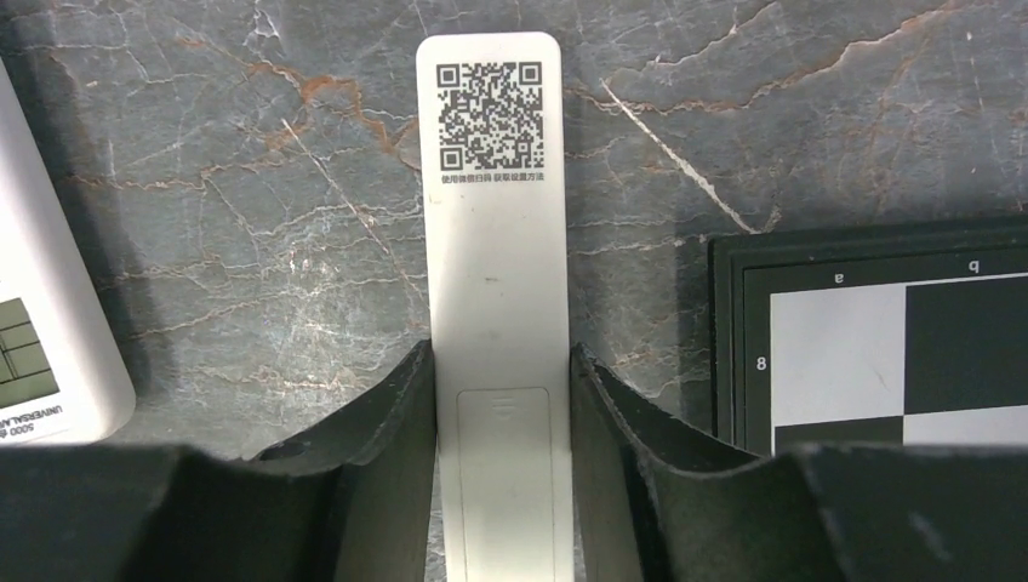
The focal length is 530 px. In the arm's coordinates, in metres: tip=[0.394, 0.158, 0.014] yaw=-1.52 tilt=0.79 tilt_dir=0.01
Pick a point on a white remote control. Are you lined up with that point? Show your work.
White remote control: pixel (490, 118)
Going straight down, the gripper lands at: (505, 351)
Error right in the image ≈ -0.004 m
Error up in the image ≈ 0.061 m
Image right, in the arm's axes = (cos(yaw), sin(yaw)) = (cos(-1.52), sin(-1.52)) = (0.051, -0.999)
Image up, in the arm's axes = (-sin(yaw), cos(yaw)) = (0.999, 0.051)
Move = error right × image right + error up × image up = -0.004 × (0.051, -0.999) + 0.061 × (0.999, 0.051) = (0.061, 0.007) m
Goal = tip + move = (0.394, 0.158) + (0.061, 0.007) = (0.455, 0.165) m
Length of the move = √(0.061² + 0.007²) = 0.061 m
Lined up (within 0.02 m)? 0.061 ≥ 0.02, so no
